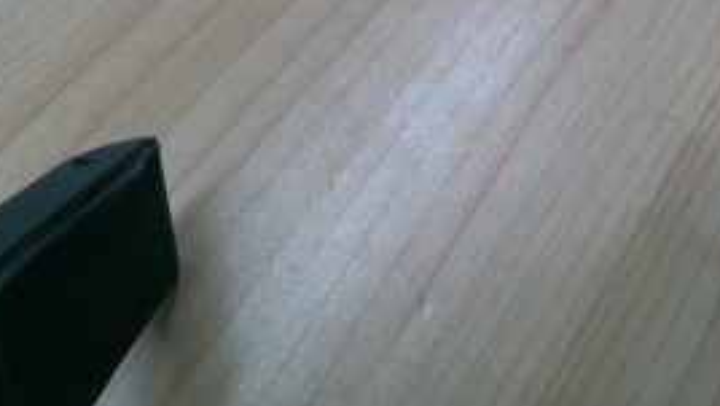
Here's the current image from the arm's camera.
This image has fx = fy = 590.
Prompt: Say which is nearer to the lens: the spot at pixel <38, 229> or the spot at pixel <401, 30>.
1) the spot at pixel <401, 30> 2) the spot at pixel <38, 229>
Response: 2

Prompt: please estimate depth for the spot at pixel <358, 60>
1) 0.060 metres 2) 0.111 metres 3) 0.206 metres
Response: 2

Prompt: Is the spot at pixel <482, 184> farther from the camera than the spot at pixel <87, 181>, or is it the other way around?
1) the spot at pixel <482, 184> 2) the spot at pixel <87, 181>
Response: 1

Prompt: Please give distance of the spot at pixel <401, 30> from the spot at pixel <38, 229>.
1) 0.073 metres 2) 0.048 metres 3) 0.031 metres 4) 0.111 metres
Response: 1

